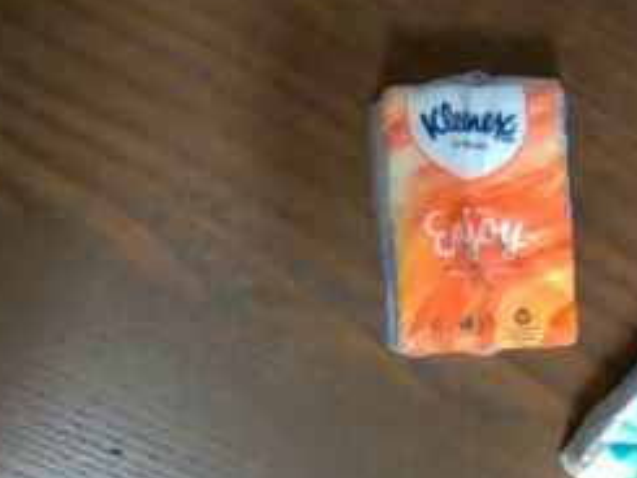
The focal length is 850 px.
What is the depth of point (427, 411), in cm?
26.5
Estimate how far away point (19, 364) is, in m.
0.25
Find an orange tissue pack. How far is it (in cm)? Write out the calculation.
Location: (466, 131)
Edges: (466, 76), (480, 351)
Size in pixels = sqrt((480 - 466)^2 + (351 - 76)^2) = 275 px
Real size: about 7.5 cm
Depth = focal length * real size / size in pixels = 850 * 7.5 / 275 = 23.2 cm
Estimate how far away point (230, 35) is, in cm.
24.9
